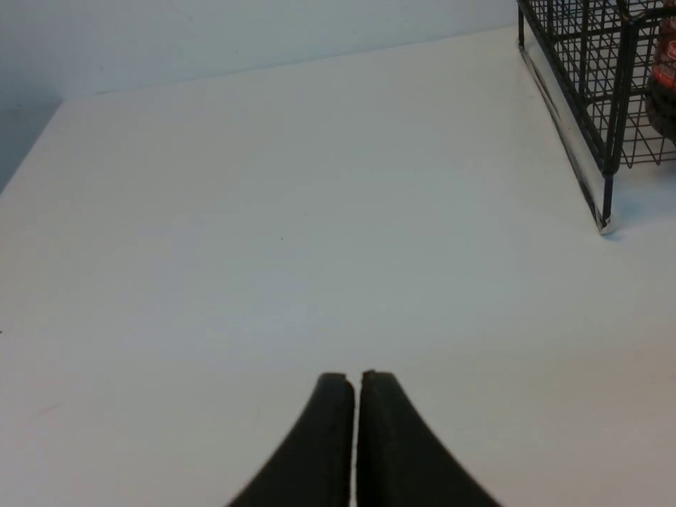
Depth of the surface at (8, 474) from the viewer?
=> 31.7 centimeters from the camera.
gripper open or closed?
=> Closed, or almost closed
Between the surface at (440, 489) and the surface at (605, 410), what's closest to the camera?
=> The surface at (440, 489), I think.
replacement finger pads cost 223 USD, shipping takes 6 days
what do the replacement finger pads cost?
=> 223 USD
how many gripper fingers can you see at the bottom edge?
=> Two
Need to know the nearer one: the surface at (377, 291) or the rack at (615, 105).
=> That's the rack at (615, 105).
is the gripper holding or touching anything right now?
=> No, there's nothing between the fingers.
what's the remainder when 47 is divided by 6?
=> The remainder is 5.
